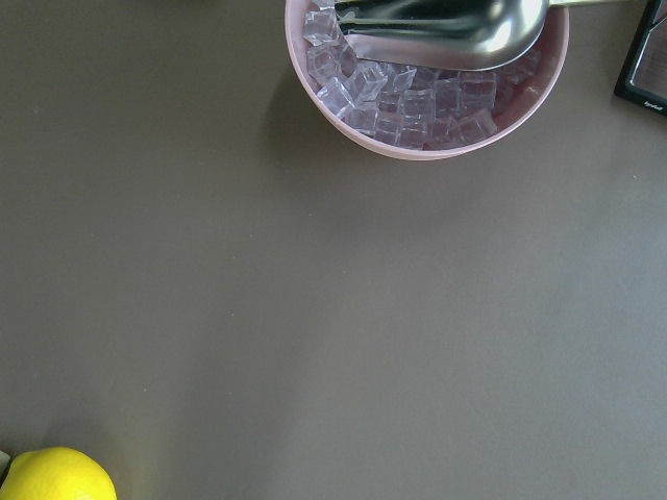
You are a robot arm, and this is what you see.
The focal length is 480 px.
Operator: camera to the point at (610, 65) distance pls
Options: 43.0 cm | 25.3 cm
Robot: 43.0 cm
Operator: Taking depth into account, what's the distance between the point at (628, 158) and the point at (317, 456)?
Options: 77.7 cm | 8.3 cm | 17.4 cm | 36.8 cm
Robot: 36.8 cm
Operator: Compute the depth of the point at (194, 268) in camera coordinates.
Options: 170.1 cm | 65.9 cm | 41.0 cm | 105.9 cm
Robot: 41.0 cm
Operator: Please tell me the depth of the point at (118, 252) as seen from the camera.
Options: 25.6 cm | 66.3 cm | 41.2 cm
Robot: 41.2 cm
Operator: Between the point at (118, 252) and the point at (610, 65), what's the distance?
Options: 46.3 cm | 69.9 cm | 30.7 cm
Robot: 46.3 cm
